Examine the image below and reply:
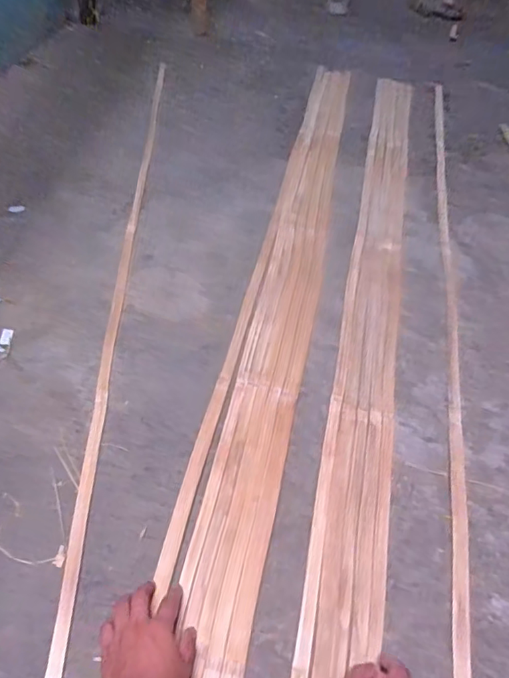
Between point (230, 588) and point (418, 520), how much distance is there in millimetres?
290

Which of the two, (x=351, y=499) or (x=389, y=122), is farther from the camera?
(x=389, y=122)

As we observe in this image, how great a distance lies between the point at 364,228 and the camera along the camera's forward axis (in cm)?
125.6

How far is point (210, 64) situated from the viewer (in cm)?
205.3

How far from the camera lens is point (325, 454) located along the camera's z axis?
0.816 meters

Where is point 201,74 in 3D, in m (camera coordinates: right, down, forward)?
(-0.197, -0.899, 1.936)

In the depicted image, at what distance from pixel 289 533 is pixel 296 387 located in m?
0.270

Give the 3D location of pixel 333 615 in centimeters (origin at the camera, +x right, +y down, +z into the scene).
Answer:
(10.0, 35.3, 64.2)

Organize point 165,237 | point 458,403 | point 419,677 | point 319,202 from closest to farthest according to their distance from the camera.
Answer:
point 419,677, point 458,403, point 165,237, point 319,202

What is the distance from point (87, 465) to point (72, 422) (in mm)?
86

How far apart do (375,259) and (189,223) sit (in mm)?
429

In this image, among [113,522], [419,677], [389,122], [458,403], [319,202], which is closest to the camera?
[419,677]

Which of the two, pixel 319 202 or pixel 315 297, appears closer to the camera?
pixel 315 297

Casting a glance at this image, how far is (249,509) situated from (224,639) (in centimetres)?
18.0

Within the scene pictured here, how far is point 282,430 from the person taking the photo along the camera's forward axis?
839mm

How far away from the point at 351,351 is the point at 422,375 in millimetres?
127

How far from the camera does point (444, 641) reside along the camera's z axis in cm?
64.1

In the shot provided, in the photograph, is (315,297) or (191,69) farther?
(191,69)

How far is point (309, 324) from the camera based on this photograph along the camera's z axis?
3.352 ft

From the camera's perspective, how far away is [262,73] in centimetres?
209.9

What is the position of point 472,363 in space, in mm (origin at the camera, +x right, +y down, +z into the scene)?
(384, 50, 994)

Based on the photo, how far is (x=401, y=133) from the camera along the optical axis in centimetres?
160.0

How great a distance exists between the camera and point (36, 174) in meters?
1.344
